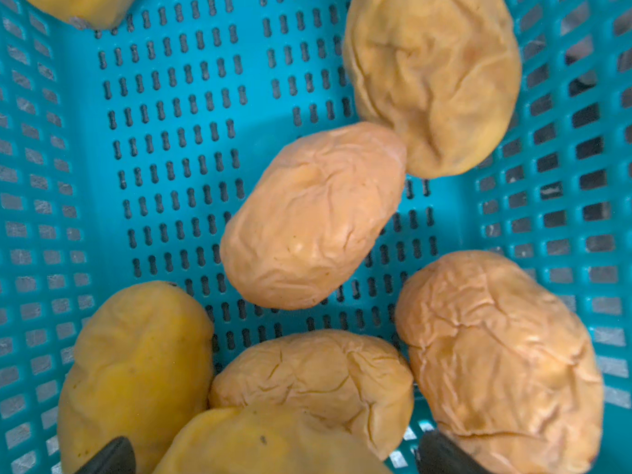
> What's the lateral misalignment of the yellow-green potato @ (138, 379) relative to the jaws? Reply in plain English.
It's 49mm to the left.
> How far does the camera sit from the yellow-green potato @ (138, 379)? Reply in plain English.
That's 113mm.
